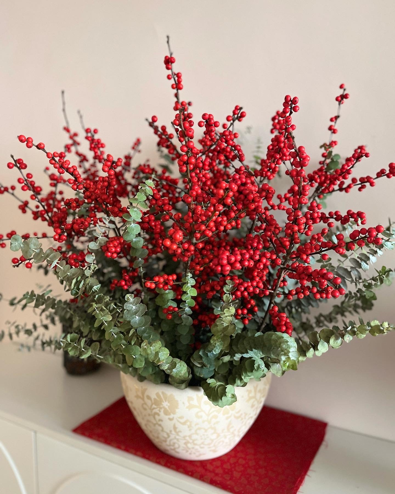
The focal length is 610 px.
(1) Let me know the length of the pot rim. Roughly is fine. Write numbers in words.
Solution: twenty-three centimetres
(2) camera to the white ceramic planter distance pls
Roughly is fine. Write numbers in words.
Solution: ninety-five centimetres
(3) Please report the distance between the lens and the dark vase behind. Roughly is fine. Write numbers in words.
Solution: one hundred thirty-eight centimetres
